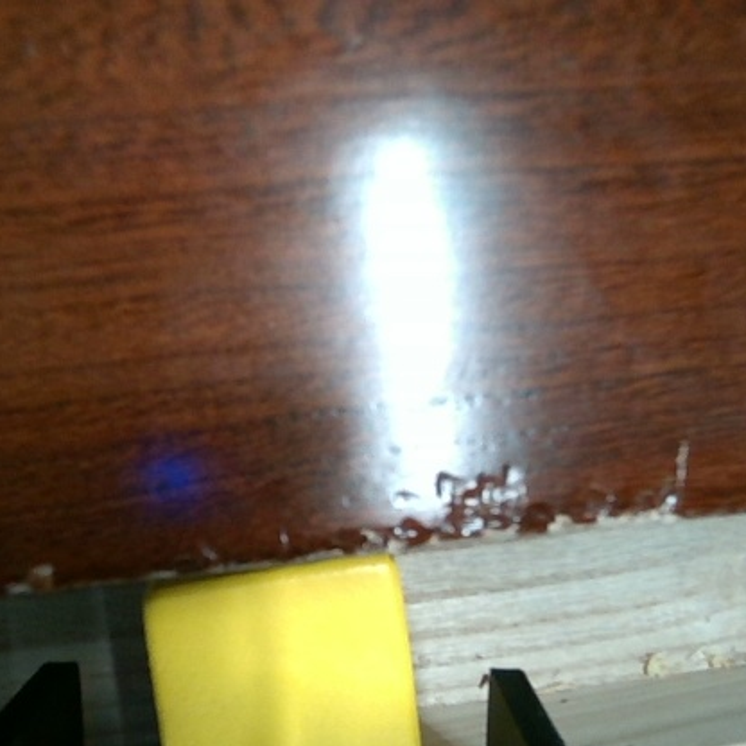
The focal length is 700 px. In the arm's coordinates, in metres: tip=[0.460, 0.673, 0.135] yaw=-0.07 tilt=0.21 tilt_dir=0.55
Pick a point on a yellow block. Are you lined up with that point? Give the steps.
Yellow block: pixel (280, 693)
Spot straight below the gripper: (290, 685)
Error right in the image: about -0.006 m
Error up in the image: about 0.011 m
Image right, in the arm's axes = (cos(yaw), sin(yaw)) = (cos(-0.07), sin(-0.07)) = (0.998, -0.070)
Image up, in the arm's axes = (-sin(yaw), cos(yaw)) = (0.070, 0.998)
Move = error right * image right + error up * image up = -0.006 * (0.998, -0.070) + 0.011 * (0.070, 0.998) = (-0.005, 0.011) m
Goal = tip + move = (0.460, 0.673) + (-0.005, 0.011) = (0.455, 0.684) m
Length of the move = sqrt((-0.005)^2 + 0.011^2) = 0.012 m
Lined up (within 0.02 m)? 0.012 < 0.02, so yes
